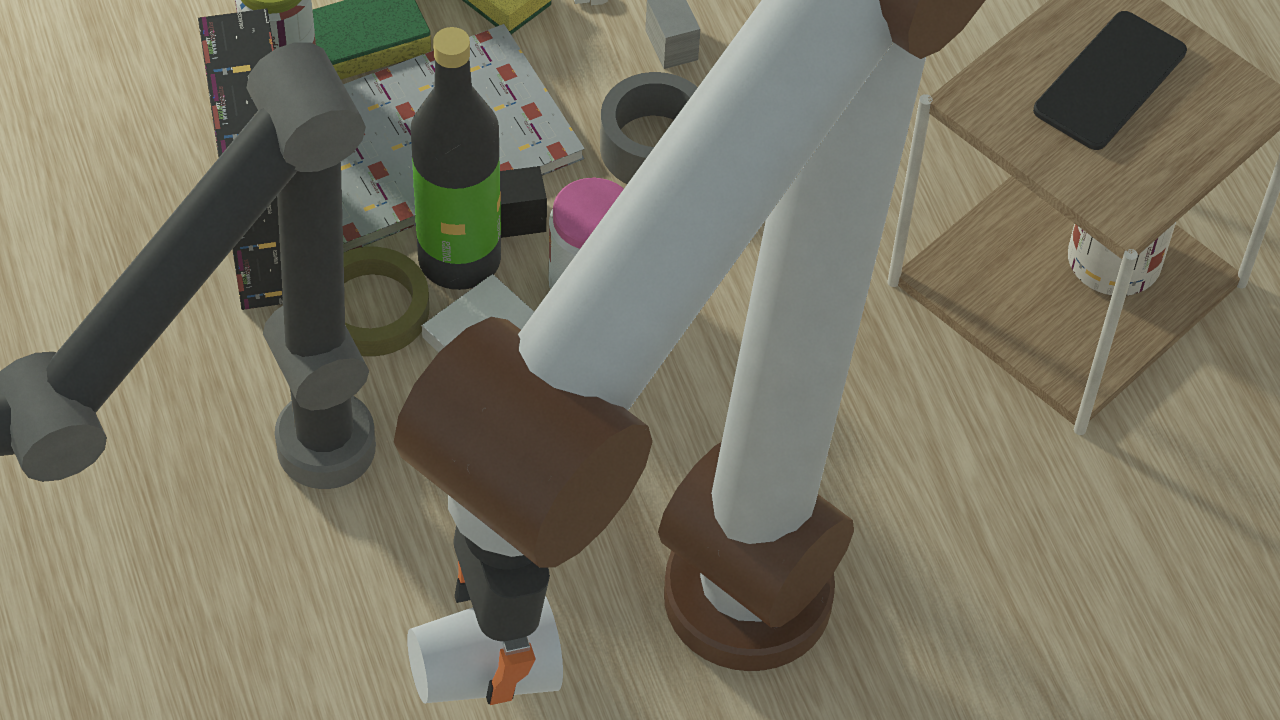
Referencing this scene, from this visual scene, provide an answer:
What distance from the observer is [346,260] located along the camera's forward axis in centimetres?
258.8

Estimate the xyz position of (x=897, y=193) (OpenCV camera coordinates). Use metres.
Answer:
(0.240, -0.155, 2.680)

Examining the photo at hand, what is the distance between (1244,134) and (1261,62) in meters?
0.413

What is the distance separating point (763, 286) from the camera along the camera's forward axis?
206.9 centimetres

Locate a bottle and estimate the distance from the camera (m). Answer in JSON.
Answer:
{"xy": [456, 173], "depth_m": 2.461}

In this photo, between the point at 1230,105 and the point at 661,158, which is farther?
the point at 1230,105

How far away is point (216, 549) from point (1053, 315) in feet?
2.539

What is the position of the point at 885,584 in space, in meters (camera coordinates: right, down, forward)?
(0.209, 0.191, 2.444)

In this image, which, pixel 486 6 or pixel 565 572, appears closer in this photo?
pixel 565 572

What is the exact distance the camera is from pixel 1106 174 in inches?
93.16

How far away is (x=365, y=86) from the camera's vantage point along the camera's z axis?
271.2cm

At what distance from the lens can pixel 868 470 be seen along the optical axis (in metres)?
2.508

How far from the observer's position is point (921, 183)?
8.816ft

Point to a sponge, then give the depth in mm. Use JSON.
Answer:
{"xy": [370, 34], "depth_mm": 2727}

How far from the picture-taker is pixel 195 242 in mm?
2096

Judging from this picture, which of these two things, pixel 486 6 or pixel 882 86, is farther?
pixel 486 6

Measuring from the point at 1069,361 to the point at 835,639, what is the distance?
0.353 metres

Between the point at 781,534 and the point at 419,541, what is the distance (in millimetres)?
350

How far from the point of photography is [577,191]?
2527mm
